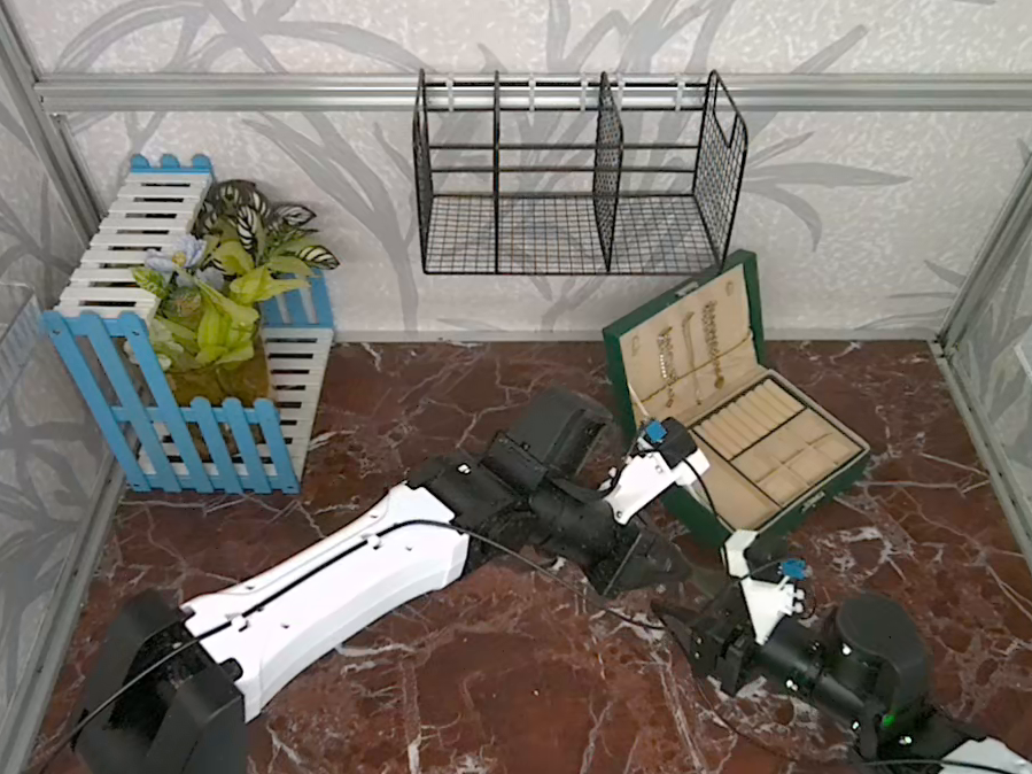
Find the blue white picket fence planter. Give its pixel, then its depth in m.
(102, 333), 0.867 m
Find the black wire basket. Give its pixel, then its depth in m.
(517, 176), 1.065 m
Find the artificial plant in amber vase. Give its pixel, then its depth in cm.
(211, 293), 90.4 cm
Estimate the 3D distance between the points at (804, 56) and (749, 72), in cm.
6.4
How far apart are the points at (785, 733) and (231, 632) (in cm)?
63.1
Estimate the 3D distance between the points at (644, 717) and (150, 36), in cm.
90.9
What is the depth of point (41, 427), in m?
1.015
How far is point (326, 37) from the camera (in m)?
0.934
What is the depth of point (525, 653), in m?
0.930
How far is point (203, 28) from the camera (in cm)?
92.4
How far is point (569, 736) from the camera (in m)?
0.872
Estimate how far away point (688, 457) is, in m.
0.693
